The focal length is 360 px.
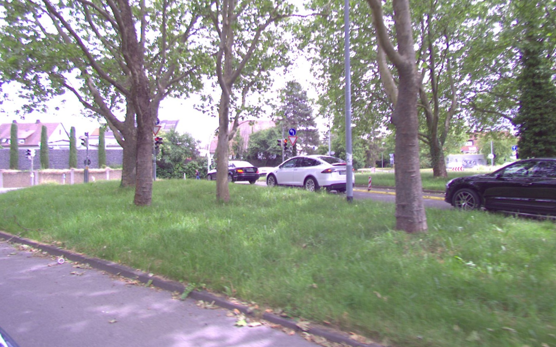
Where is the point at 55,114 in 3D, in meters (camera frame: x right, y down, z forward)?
(-12.68, -3.27, 20.89)

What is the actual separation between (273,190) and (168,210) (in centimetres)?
472

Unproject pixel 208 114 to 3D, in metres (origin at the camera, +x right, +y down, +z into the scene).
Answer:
(-2.52, -2.10, 13.13)

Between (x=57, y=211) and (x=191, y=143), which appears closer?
(x=57, y=211)

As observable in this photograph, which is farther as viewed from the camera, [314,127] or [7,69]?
[314,127]

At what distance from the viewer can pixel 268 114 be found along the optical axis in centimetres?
1255

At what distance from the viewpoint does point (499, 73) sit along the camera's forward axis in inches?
1037

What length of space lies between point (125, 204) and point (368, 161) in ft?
221

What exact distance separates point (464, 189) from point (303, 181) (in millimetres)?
7102

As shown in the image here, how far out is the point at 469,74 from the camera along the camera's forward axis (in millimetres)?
29994

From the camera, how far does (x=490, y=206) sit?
9.68m

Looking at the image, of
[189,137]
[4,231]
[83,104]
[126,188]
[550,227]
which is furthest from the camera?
[189,137]

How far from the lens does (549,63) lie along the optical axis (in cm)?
2099

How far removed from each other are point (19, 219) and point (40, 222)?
515 mm

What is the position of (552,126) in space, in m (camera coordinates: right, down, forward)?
(15.80, -2.62, 20.31)

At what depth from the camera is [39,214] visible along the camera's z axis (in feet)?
28.4

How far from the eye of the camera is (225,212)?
9.20 m

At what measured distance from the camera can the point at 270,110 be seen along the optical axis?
1258cm

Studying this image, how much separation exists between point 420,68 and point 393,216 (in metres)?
3.37

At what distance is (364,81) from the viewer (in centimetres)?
2056

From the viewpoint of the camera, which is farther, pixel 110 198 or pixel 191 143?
pixel 191 143

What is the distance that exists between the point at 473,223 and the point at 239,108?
7.94 m

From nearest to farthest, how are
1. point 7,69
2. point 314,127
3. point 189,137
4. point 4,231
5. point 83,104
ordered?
point 4,231 → point 7,69 → point 83,104 → point 189,137 → point 314,127
